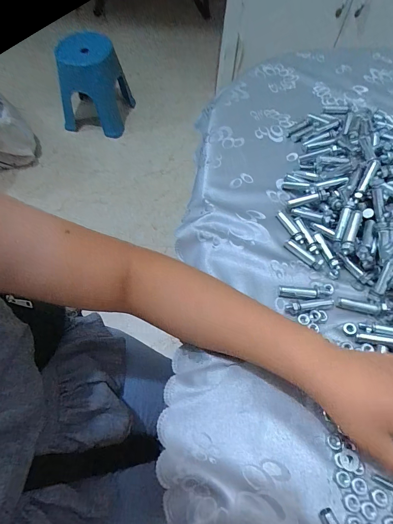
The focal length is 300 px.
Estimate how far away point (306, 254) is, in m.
0.363
